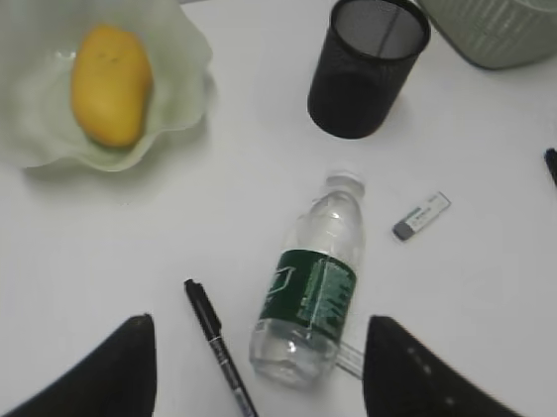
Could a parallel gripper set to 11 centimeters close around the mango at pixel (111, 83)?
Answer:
yes
